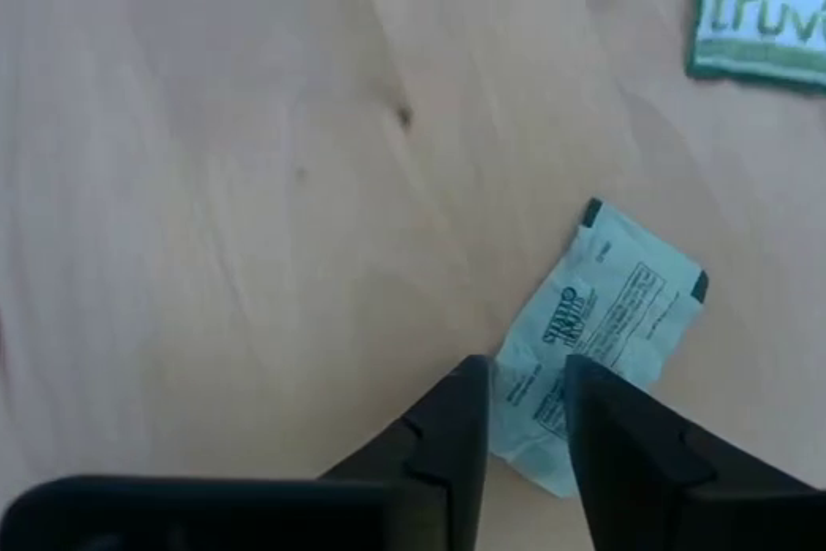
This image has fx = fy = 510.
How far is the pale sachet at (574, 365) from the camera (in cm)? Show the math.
True size: about 6.1 cm
Edge pixels: (511, 466), (656, 238)
Size in pixels = sqrt((656 - 511)^2 + (466 - 238)^2) = 270 px
Depth = focal length * true size / size in pixels = 510 * 6.1 / 270 = 11.5 cm
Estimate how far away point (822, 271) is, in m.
0.125
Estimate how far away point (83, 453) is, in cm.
9.8
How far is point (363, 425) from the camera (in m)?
0.107
